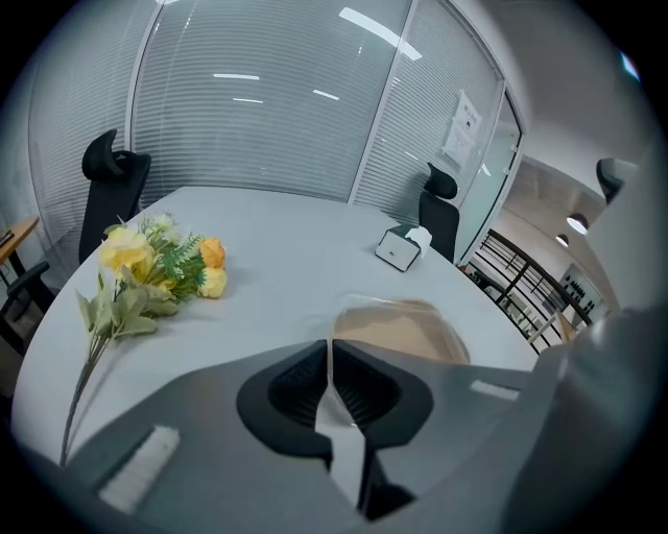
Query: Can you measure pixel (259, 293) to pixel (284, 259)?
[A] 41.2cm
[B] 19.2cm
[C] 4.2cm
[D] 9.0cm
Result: [D] 9.0cm
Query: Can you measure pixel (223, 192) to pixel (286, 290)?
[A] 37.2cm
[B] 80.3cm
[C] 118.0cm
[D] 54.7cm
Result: [D] 54.7cm
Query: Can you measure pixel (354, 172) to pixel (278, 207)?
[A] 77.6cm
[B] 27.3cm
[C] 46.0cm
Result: [C] 46.0cm
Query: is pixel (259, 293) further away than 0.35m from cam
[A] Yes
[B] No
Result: [B] No
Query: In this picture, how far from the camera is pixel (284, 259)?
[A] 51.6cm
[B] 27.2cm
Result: [B] 27.2cm
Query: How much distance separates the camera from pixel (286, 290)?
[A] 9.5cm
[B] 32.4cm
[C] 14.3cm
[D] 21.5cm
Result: [D] 21.5cm
